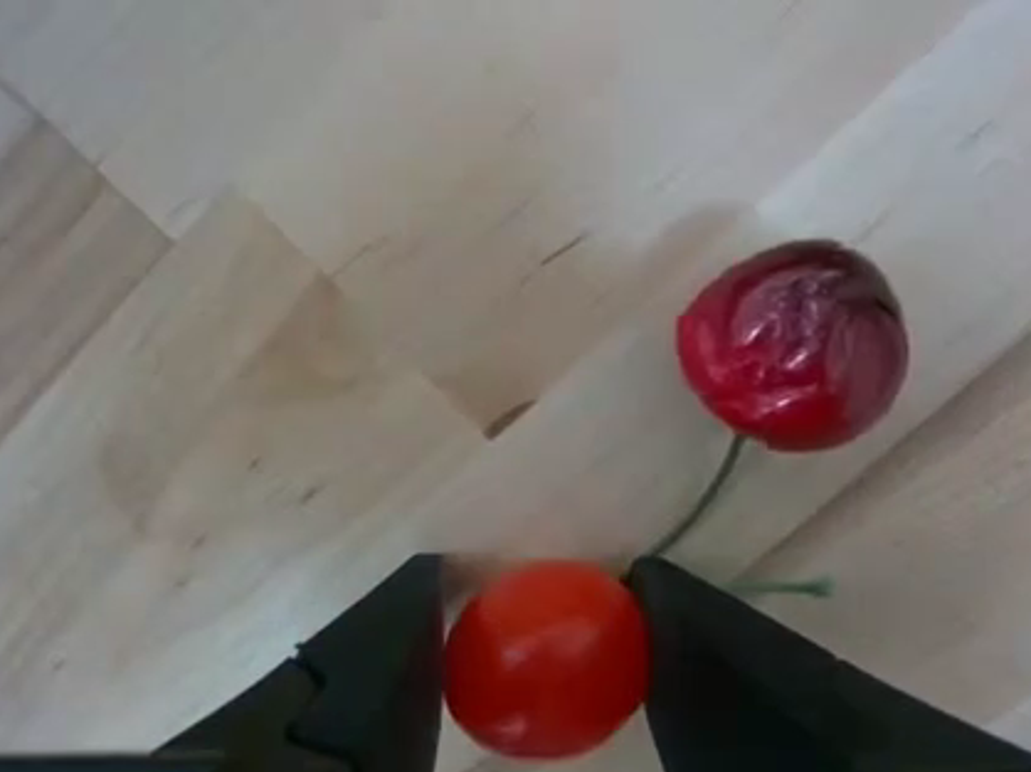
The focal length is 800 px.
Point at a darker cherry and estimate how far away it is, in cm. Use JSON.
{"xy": [792, 344], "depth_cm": 7.7}
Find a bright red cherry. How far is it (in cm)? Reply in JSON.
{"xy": [546, 659], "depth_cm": 9.1}
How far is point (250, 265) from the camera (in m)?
0.092
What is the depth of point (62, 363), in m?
0.096
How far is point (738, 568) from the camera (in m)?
0.109
